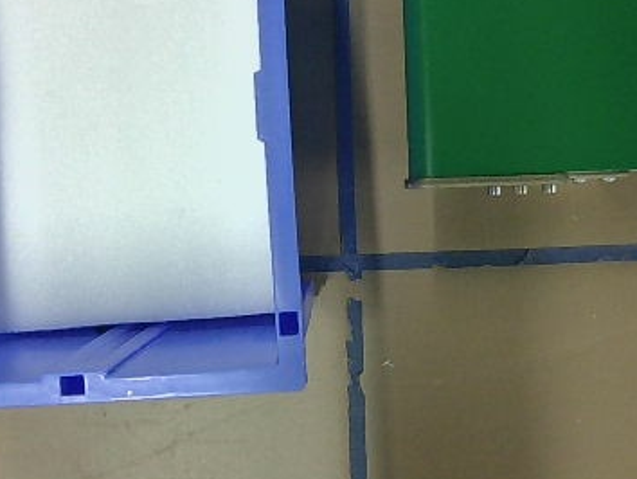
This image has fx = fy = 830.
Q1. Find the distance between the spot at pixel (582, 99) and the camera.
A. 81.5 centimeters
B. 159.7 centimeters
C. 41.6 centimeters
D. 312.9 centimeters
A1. C.

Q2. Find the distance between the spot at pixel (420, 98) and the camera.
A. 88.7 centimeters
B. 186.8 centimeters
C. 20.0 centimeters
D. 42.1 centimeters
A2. D.

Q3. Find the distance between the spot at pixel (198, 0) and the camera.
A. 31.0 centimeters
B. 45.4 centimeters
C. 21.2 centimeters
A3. B.

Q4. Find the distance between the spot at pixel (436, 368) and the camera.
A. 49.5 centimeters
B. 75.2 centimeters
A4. A.

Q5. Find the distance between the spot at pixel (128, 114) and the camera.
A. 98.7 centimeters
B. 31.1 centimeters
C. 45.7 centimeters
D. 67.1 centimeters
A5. C.

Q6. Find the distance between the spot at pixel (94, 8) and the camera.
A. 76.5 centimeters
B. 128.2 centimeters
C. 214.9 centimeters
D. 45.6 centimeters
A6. D.

